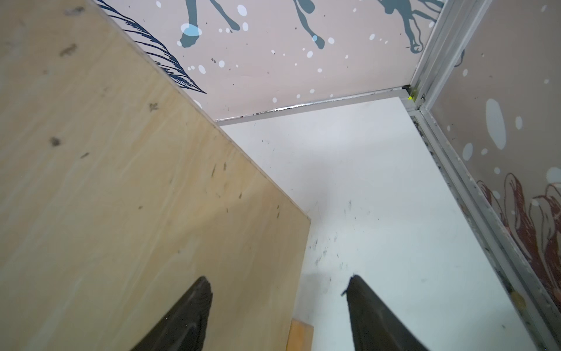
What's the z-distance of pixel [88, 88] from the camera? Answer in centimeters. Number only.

7.9

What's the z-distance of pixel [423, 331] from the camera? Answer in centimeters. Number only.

20.5

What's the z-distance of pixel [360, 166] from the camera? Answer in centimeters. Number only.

31.1

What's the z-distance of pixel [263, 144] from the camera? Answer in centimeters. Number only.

36.3

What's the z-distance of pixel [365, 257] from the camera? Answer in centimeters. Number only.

24.7

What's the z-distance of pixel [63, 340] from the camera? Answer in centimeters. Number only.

7.0

